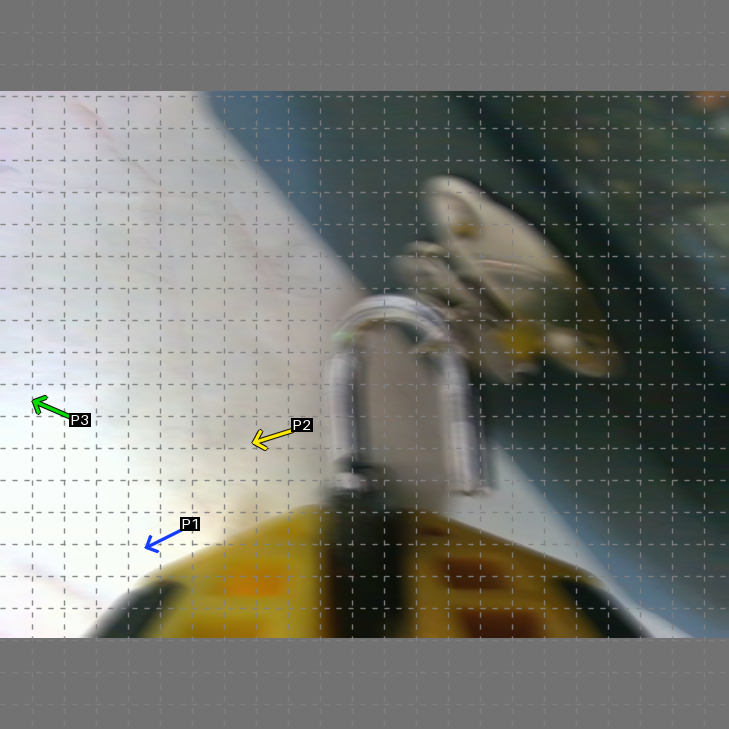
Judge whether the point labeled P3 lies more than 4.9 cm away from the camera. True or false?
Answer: True
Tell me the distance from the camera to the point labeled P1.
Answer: 9.6 cm
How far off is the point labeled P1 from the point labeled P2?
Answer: 3.2 cm
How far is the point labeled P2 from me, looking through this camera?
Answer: 10.0 cm
